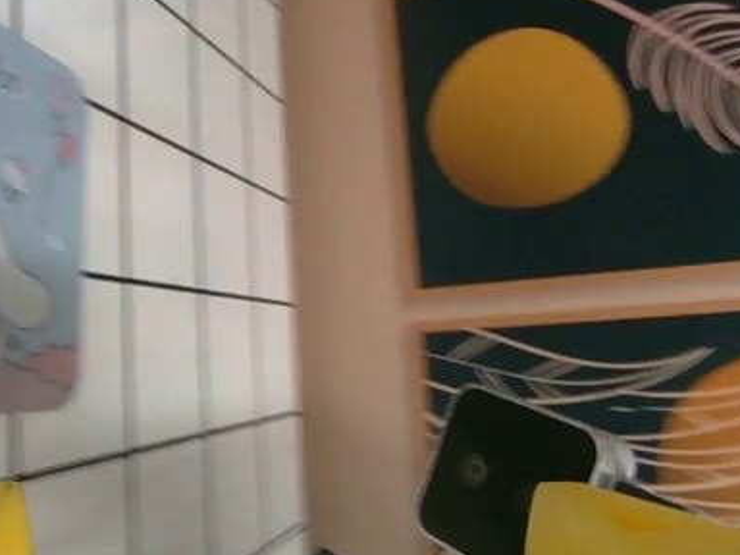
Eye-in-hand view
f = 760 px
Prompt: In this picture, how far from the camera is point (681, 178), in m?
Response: 0.711 metres

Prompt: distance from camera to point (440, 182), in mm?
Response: 761 millimetres

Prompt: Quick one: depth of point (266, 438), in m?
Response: 0.636 metres

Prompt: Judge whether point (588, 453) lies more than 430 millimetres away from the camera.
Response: nope

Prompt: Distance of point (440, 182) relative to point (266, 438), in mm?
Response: 302 millimetres

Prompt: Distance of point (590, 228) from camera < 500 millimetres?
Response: nope

